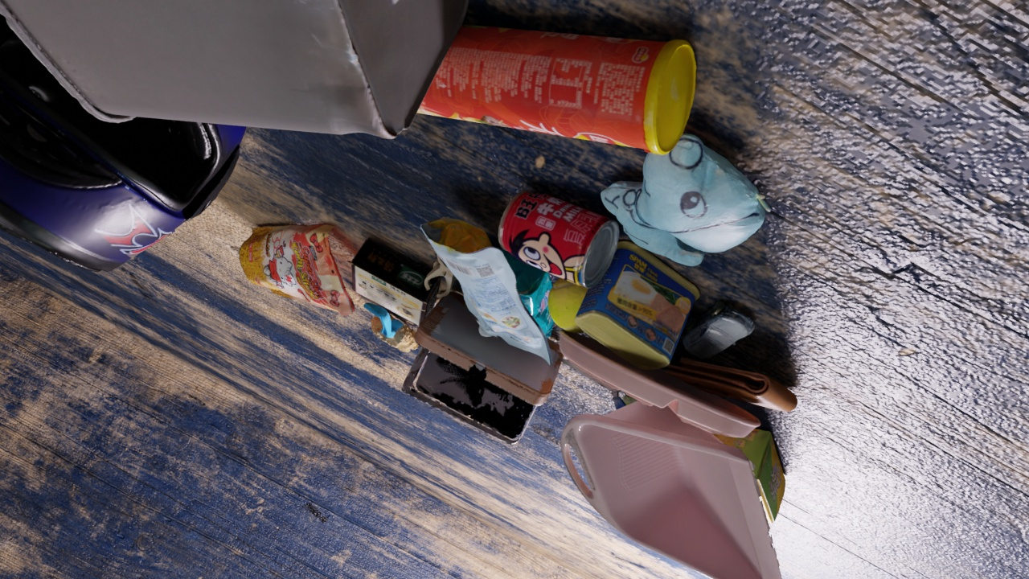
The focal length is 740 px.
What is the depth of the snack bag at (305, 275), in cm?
105.4
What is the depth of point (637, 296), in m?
0.679
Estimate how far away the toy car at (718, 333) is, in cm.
73.4
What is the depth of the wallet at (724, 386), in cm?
77.2
